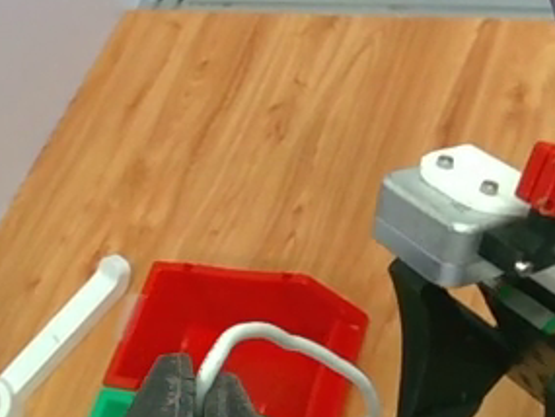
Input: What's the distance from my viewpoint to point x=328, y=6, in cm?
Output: It's 100.2 centimeters away.
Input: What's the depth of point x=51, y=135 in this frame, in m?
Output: About 0.971 meters from the camera.
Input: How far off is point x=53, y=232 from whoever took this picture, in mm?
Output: Close to 876 millimeters.
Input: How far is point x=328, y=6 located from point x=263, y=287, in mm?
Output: My estimate is 442 millimeters.
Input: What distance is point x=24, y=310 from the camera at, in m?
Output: Maybe 0.822 meters.
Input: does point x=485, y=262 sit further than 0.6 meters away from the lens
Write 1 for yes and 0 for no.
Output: 0
